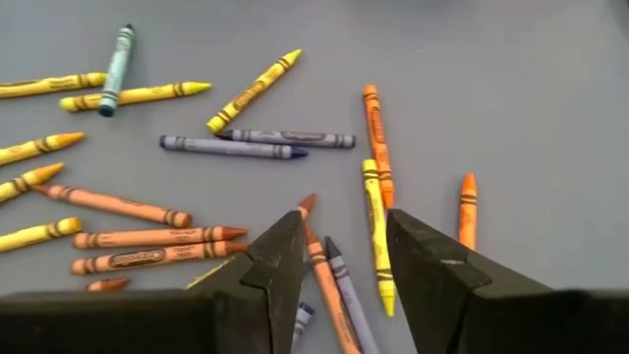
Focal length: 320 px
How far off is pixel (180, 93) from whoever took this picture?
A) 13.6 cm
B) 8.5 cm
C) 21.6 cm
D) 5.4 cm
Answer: C)
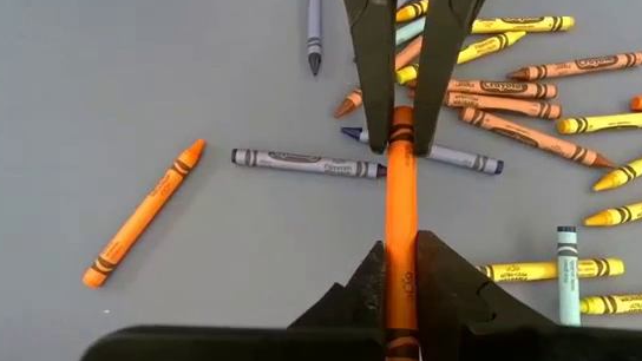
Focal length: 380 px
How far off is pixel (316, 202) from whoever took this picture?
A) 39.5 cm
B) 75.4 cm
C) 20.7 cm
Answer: C)
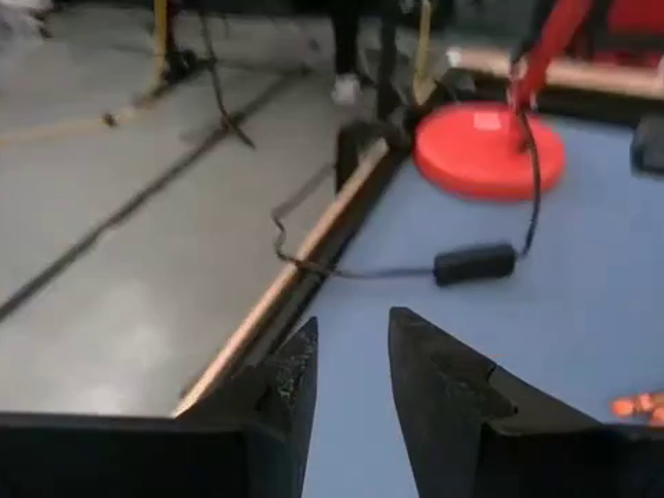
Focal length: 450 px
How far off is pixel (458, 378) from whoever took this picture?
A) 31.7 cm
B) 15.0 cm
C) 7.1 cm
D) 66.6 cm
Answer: C)
